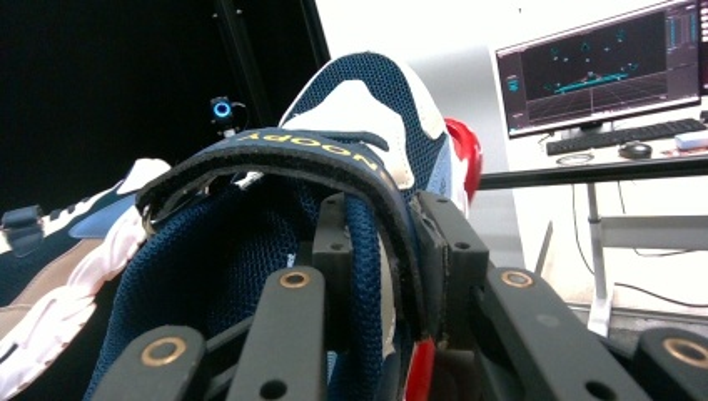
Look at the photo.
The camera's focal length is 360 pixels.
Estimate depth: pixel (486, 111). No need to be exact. 151 centimetres
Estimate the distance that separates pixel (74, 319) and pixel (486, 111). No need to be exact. 152 centimetres
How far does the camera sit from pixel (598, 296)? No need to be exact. 156 centimetres
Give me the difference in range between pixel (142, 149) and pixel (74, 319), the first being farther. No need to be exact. 90 centimetres
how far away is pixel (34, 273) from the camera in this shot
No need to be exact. 28 centimetres
